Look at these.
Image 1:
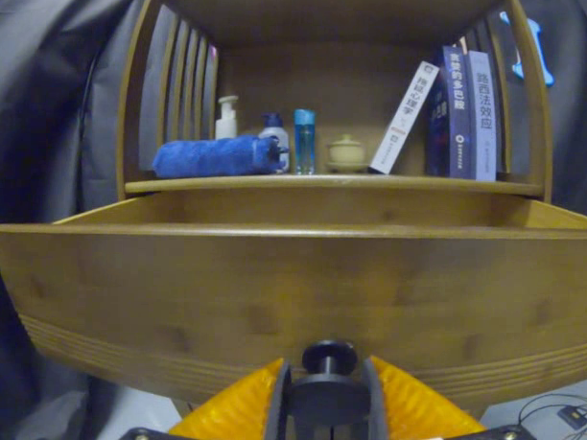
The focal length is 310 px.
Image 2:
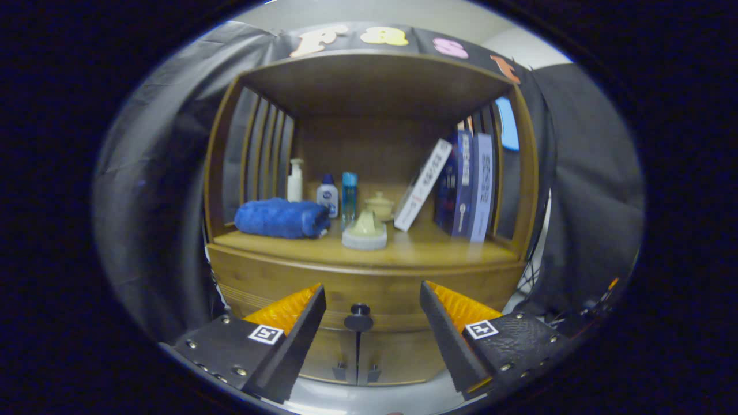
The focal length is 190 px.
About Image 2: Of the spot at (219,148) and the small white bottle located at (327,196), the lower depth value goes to the spot at (219,148).
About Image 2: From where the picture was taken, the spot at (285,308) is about 98 mm away.
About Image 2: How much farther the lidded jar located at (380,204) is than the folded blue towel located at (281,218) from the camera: 176 mm.
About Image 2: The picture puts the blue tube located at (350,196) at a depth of 496 mm.
